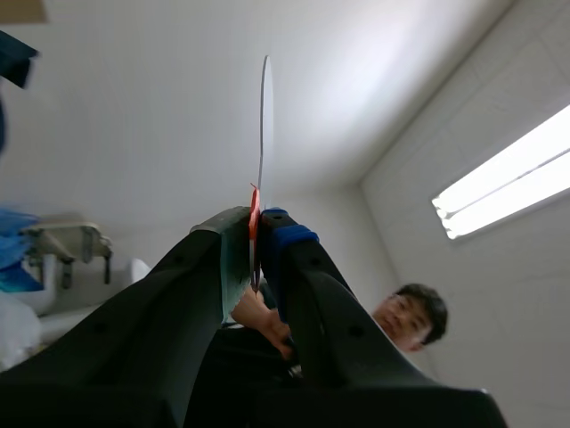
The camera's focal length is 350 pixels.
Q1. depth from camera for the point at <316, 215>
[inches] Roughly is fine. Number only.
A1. 105

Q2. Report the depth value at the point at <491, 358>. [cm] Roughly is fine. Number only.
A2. 183

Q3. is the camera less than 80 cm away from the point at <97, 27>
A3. no

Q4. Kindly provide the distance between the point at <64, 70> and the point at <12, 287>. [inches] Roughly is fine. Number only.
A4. 50

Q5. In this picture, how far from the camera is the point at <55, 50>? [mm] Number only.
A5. 1042

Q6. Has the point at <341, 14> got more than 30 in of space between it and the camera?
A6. yes

